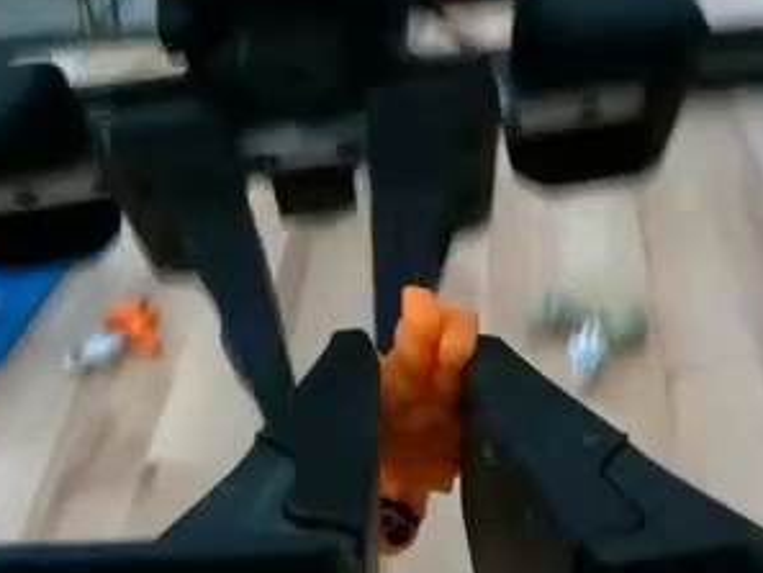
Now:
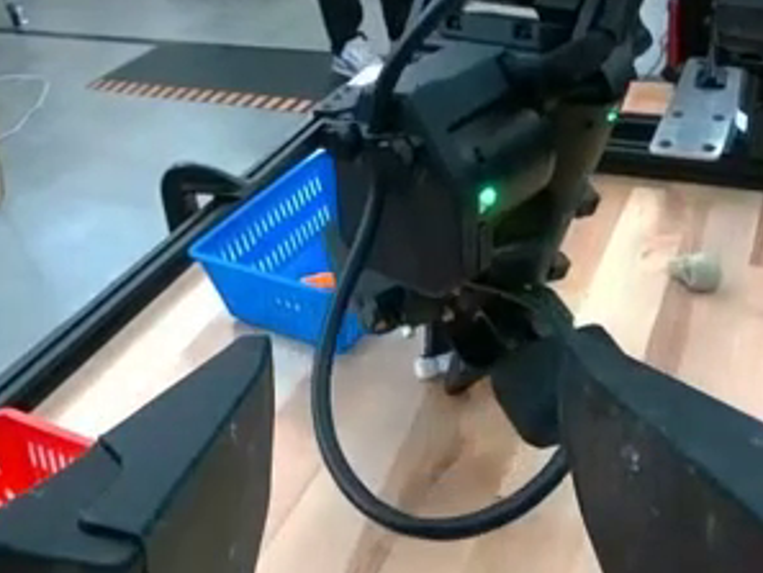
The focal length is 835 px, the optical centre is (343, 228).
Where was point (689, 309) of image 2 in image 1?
[309, 238]
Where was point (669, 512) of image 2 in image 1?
on the gripper
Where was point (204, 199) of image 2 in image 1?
out of view
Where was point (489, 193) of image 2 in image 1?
moved
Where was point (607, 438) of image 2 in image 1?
on the gripper
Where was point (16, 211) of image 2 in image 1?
out of view
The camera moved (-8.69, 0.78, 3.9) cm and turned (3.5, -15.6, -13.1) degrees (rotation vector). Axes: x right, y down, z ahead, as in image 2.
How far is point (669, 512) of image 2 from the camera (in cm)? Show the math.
In image 1: it moves with the camera, so can't triangulate
Depth ≈ 7.8 cm
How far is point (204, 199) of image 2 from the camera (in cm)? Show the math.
In image 1: out of view, so can't triangulate
Depth ≈ 67.4 cm
